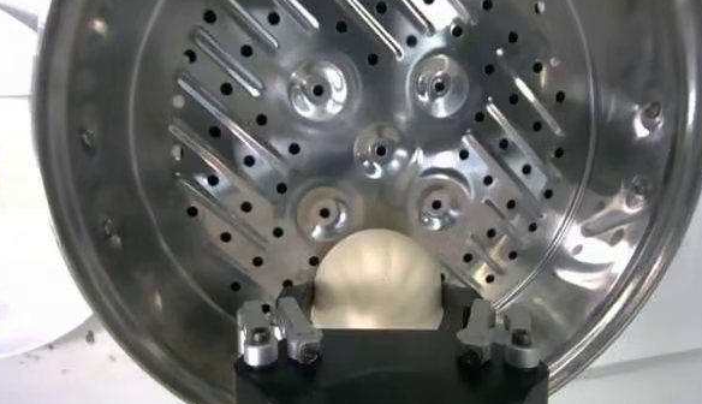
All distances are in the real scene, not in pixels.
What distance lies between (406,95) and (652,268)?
0.517 ft

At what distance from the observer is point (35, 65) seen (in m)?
0.141

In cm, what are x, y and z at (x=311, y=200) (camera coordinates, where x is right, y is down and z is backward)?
(-2.3, -0.1, -23.9)

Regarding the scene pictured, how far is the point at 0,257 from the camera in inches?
14.26

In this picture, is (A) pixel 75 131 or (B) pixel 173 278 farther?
(B) pixel 173 278

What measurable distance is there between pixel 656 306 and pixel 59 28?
0.626 meters

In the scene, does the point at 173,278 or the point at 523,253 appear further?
the point at 523,253

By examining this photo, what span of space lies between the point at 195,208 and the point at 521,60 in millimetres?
212

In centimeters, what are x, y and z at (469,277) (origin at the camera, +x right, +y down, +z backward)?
(8.0, 5.0, -26.3)

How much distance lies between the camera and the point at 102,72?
0.167 m

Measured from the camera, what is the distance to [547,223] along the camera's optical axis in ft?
0.861

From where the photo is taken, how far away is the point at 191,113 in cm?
21.5

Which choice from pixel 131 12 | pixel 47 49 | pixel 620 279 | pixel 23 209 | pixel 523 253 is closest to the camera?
pixel 47 49

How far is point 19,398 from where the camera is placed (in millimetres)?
404

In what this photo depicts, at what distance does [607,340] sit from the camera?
201 mm

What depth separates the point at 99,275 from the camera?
6.62 inches

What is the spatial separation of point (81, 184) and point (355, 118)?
5.38 inches

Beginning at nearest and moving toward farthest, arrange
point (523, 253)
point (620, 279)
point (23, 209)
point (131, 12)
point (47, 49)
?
point (47, 49) → point (131, 12) → point (620, 279) → point (523, 253) → point (23, 209)

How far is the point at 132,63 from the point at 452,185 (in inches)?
7.27

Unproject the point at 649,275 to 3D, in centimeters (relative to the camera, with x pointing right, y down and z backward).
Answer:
(15.3, 3.8, -19.6)

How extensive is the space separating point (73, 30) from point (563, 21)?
0.247 metres

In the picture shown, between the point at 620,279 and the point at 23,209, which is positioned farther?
the point at 23,209

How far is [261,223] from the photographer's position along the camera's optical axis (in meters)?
0.238
